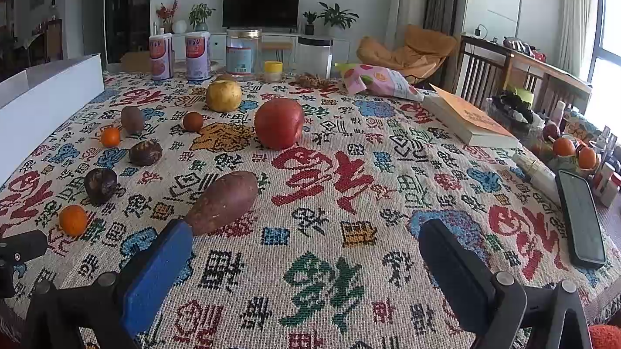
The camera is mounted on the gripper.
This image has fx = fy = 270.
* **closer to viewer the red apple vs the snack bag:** the red apple
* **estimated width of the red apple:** 2.5 inches
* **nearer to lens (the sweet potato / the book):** the sweet potato
